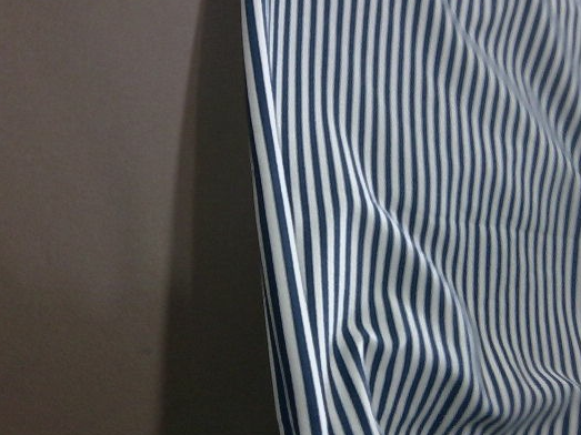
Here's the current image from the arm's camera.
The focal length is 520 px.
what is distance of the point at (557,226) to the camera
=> Estimated at 0.241 metres.
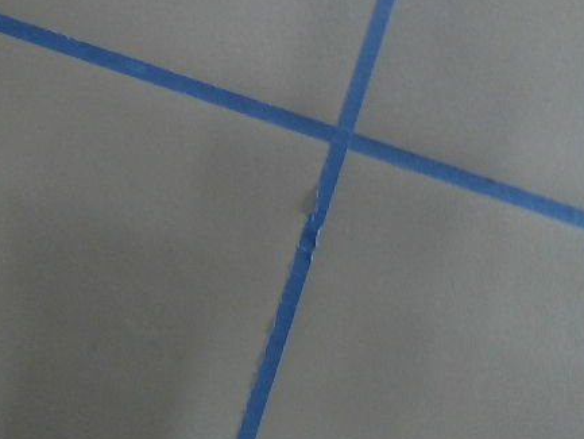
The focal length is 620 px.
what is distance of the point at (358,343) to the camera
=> Estimated at 0.350 metres.
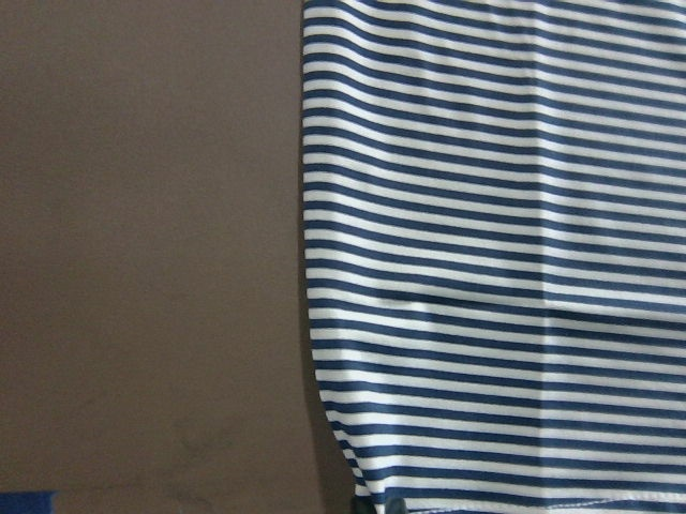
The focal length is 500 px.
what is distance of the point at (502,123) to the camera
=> Estimated at 0.189 metres.
